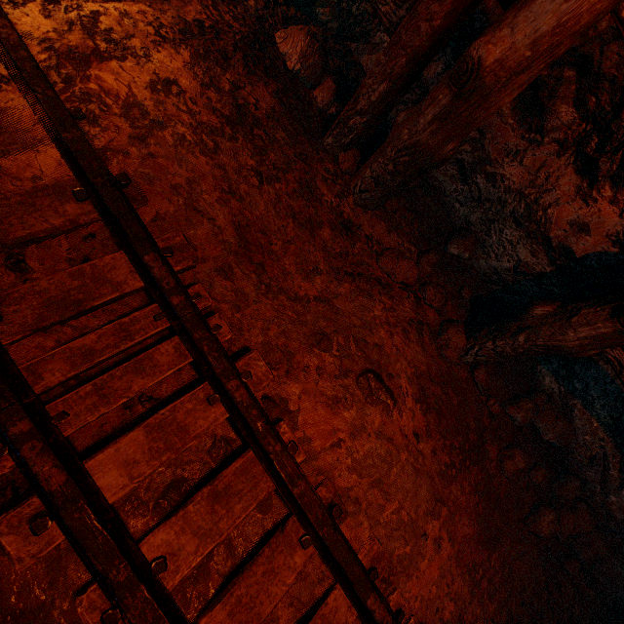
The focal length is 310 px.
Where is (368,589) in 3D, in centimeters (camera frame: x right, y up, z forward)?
(28, -139, 157)

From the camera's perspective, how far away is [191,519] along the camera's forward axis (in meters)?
1.38

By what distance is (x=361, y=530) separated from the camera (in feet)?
5.73

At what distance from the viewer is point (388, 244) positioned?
2660 millimetres

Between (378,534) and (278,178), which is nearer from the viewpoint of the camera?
(378,534)

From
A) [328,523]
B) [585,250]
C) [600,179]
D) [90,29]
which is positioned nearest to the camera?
[328,523]

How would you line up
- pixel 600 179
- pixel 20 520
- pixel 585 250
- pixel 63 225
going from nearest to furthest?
pixel 20 520, pixel 63 225, pixel 600 179, pixel 585 250

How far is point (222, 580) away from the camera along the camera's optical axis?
4.73 feet

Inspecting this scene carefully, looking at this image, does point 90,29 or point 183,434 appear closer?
point 183,434

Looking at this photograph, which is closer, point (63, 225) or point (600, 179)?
point (63, 225)

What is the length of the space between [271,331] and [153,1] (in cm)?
226

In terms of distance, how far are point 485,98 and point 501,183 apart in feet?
4.05

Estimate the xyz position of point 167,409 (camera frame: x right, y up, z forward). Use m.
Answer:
(-0.67, -0.45, 1.44)

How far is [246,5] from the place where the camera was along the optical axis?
246cm

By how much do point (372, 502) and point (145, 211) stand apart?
2.05 m

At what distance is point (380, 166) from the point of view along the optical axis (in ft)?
7.38

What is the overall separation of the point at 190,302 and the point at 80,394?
0.58 metres

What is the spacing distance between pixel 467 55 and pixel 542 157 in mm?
1290

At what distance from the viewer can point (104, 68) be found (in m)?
1.66

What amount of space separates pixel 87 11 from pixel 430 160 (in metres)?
2.15

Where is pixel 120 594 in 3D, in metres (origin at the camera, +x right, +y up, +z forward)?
(-0.70, -1.03, 1.14)

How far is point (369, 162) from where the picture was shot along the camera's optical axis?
237 centimetres

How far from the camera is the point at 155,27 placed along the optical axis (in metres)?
1.89
